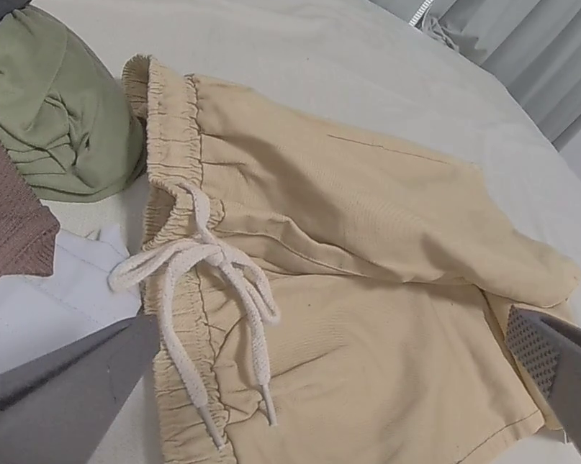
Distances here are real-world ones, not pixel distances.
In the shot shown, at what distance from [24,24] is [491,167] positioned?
2.133 ft

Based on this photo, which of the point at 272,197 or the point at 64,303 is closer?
the point at 64,303

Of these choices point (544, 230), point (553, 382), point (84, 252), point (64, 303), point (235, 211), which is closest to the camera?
point (553, 382)

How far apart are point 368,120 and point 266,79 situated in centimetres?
14.3

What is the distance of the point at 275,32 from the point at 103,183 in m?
0.366

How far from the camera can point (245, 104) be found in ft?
0.686

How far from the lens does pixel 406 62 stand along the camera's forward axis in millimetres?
732

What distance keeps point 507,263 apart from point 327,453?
19.5cm

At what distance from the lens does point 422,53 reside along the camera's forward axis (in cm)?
88.2

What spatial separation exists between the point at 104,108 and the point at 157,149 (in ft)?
0.159

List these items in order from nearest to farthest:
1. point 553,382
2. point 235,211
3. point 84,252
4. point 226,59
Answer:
point 553,382 < point 84,252 < point 235,211 < point 226,59

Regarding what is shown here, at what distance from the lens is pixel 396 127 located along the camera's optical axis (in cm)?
47.1

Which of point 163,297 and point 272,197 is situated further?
point 272,197

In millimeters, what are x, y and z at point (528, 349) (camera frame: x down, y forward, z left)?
(34, 87, -60)

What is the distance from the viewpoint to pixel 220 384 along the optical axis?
0.586 feet

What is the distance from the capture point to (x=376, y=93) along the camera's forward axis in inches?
20.11

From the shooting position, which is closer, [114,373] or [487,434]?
[114,373]

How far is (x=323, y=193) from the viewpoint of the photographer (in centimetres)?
20.9

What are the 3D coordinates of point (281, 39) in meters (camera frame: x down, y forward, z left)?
(-0.255, 0.454, 0.016)

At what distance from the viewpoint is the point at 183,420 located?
0.160 m

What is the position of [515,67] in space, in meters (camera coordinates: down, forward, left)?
(-0.702, 1.387, -1.021)

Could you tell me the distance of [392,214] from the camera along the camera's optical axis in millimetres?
224

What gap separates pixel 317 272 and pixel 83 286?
134 millimetres
